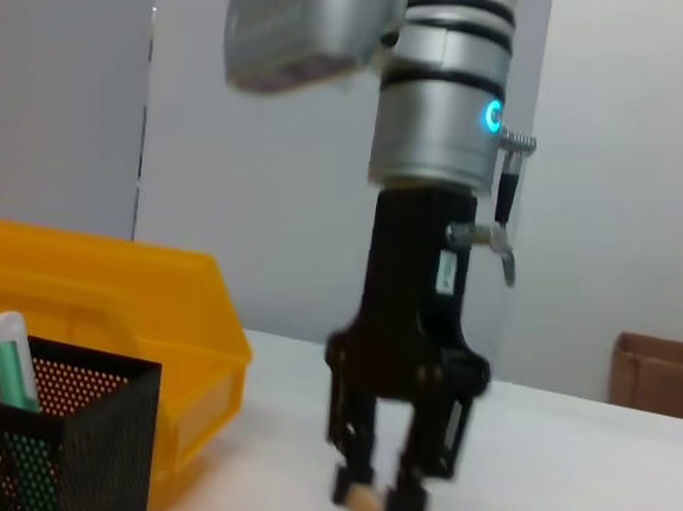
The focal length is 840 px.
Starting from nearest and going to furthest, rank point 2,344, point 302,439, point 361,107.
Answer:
1. point 2,344
2. point 302,439
3. point 361,107

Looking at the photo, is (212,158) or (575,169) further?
(575,169)

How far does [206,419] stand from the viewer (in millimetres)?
482

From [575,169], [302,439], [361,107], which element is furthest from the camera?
[575,169]

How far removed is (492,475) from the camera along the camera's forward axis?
564mm

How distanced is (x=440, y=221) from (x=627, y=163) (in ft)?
8.476

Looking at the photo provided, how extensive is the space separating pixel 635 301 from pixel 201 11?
7.577 feet

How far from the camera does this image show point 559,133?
2.785 meters

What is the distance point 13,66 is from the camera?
0.665 metres

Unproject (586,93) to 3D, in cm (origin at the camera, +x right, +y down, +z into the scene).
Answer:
(78.6, -52.4, 274.9)

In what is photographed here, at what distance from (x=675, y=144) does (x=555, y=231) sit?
458mm

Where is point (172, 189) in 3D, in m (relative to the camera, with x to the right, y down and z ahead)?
(-0.182, -0.071, 0.898)

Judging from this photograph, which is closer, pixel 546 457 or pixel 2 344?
pixel 2 344

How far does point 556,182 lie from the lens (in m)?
2.818

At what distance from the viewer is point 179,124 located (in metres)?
0.887

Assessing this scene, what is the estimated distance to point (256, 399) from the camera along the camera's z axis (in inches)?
25.55

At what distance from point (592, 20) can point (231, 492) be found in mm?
2527

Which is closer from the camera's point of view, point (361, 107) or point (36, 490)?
point (36, 490)

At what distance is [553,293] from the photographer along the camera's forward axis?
9.446ft

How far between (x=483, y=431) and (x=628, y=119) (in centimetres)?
232.7

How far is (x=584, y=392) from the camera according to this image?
2903mm

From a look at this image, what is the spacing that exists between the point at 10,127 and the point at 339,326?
0.396 meters

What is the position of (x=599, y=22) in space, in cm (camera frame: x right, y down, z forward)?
(81.0, -73.6, 269.6)
